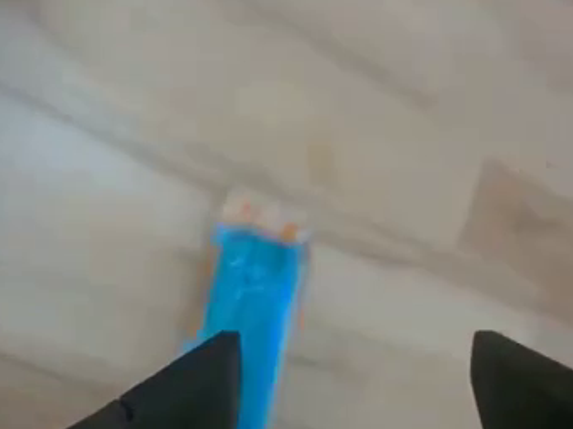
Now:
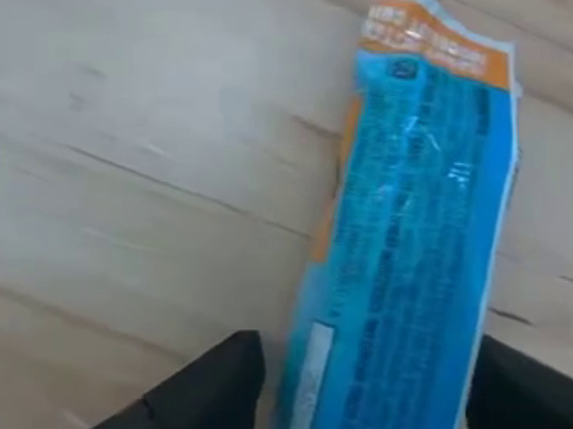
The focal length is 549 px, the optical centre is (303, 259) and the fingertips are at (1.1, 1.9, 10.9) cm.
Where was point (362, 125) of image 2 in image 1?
[220, 265]
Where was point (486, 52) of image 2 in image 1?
[278, 223]
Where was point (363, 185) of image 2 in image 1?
[220, 297]
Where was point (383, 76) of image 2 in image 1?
[232, 238]
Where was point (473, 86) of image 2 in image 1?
[277, 243]
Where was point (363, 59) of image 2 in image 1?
[220, 228]
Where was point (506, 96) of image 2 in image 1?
[294, 248]
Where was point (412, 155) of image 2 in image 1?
[247, 281]
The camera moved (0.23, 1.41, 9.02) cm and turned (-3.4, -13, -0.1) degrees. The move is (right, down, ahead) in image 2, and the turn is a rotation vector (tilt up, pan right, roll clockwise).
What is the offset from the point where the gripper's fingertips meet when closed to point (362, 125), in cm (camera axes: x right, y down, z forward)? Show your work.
Same point in image 1: (220, 265)
Lens distortion: small
With the camera's turn undone = (220, 265) rotated by (3.4, 13, 0.1) degrees = (345, 232)
Parallax in y = 232 - 125 = 107 px
Pixels from centre = 232 - 259 = -27 px
Depth = (focal length × move down - pixels from centre × move ahead) / parallax = (549 × 1.41 - (-27) × 9.02) / 107 = (774.09 - (-243.54)) / 107 = 1017.63 / 107 = 9.5 cm
Right of the camera = (x - centre x) × depth / focal length = (362 - 303) × 9.5 / 549 = 1.0 cm
Down from the camera = (y - centre y) × depth / focal length = (125 - 259) × 9.5 / 549 = -2.3 cm
From the fingertips = (right, down, depth) - fingertips = (1.0, -2.3, 9.5) - (1.1, 1.9, 10.9) = (-0.1, -4.2, -1.4) cm
Between the fingers? no
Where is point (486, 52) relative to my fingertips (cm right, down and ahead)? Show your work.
Same point in image 1: (278, 223)
Lens distortion: small
With the camera's turn undone = (278, 223) rotated by (3.4, 13, 0.1) degrees = (404, 189)
Parallax in y = 189 - 52 = 137 px
Pixels from centre = 189 - 259 = -70 px
Depth = (focal length × move down - pixels from centre × move ahead) / parallax = (549 × 1.41 - (-70) × 9.02) / 137 = (774.09 - (-631.4)) / 137 = 1405.49 / 137 = 10.3 cm
Right of the camera = (x - centre x) × depth / focal length = (486 - 303) × 10.3 / 549 = 3.4 cm
Down from the camera = (y - centre y) × depth / focal length = (52 - 259) × 10.3 / 549 = -3.9 cm
From the fingertips = (right, down, depth) - fingertips = (3.4, -3.9, 10.3) - (1.1, 1.9, 10.9) = (2.3, -5.8, -0.6) cm
Between the fingers? no
